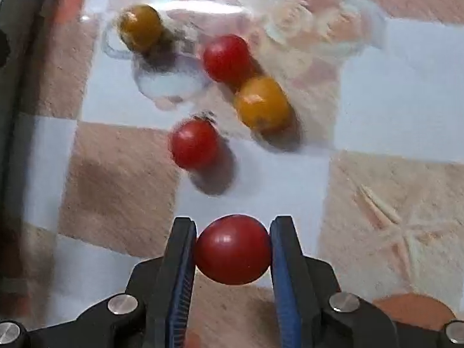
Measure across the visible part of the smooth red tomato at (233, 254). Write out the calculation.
True span: about 2.1 cm
Opposite edges: (233, 214), (233, 284)
Span in the image = 284 - 214 = 70 px
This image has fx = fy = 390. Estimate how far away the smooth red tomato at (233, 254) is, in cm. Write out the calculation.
Depth = focal length * true span / span in the image = 390 * 2.1 / 70 = 11.7 cm
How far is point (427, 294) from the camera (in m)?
0.137
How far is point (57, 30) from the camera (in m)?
0.219
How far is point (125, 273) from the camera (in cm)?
17.6
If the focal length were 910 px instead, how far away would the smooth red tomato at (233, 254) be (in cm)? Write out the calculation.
Depth = focal length * true span / span in the image = 910 * 2.1 / 70 = 27.3 cm
